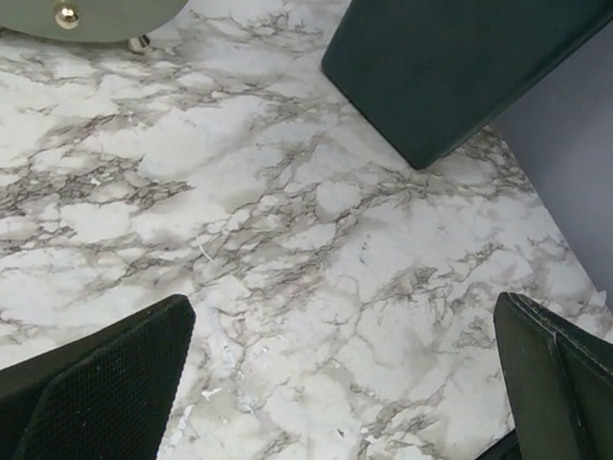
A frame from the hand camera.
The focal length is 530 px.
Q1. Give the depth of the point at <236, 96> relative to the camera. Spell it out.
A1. six hundred fifty-one millimetres

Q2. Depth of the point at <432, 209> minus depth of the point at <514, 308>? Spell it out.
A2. five hundred seventy-six millimetres

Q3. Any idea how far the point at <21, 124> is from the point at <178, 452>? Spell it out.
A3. three hundred twenty-seven millimetres

